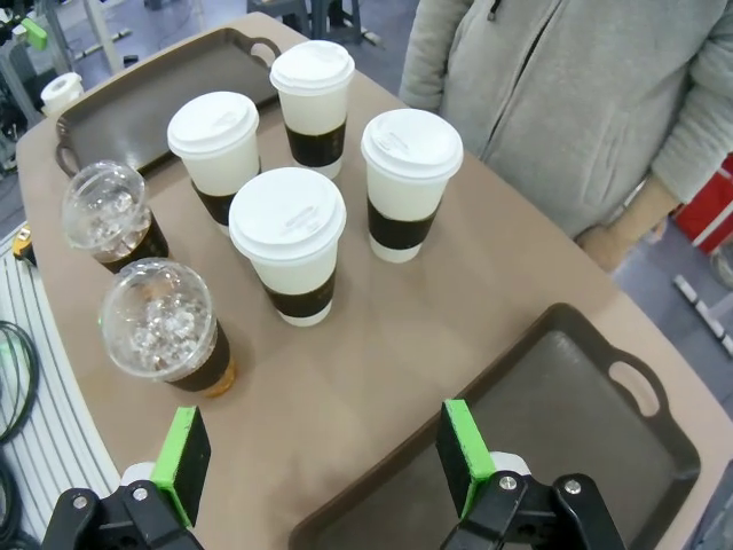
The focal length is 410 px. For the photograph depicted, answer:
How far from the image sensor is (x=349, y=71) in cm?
39.3

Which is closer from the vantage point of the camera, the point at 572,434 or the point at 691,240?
the point at 572,434

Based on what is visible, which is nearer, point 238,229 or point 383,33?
point 238,229

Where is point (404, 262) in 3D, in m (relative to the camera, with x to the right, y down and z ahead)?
(0.043, -0.025, 0.475)

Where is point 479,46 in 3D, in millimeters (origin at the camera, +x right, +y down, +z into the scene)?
(160, -341, 511)

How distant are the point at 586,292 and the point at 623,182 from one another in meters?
0.189

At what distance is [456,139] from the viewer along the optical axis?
0.344m

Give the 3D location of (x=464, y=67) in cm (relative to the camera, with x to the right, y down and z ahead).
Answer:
(14.8, -33.2, 56.1)

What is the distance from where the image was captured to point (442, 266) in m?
0.475

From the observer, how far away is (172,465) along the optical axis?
98 millimetres

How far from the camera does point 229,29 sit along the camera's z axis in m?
0.676

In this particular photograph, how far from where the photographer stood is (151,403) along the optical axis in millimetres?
383

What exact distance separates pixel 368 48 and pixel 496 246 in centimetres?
218.2

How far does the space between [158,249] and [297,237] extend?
184mm

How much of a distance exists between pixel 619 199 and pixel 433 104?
0.360 meters

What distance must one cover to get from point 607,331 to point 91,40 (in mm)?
3723

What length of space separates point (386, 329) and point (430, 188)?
0.160 m

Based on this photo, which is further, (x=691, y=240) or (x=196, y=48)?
(x=691, y=240)

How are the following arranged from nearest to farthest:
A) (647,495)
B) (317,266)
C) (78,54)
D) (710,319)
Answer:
(317,266), (647,495), (710,319), (78,54)

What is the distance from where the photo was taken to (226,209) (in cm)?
42.0

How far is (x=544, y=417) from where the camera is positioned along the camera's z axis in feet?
1.287

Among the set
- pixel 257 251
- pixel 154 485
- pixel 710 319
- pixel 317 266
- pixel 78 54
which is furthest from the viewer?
pixel 78 54

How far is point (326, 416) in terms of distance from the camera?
0.390 metres
